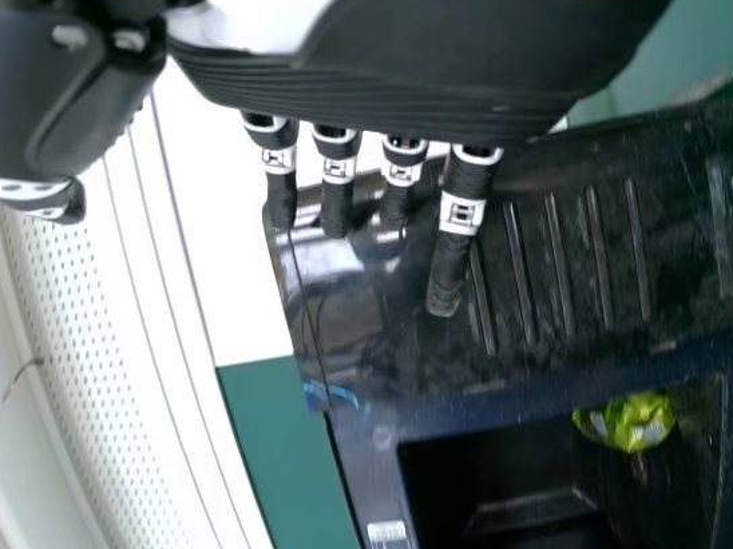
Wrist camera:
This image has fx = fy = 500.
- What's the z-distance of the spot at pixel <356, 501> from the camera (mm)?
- 265 mm
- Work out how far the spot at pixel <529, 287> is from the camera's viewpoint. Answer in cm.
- 20.6 cm
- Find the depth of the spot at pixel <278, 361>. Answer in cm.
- 69.6 cm
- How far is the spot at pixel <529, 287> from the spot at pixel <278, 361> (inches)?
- 21.2 in
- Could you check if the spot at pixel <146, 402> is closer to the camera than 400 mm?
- No
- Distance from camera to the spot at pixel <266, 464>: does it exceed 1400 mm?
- No
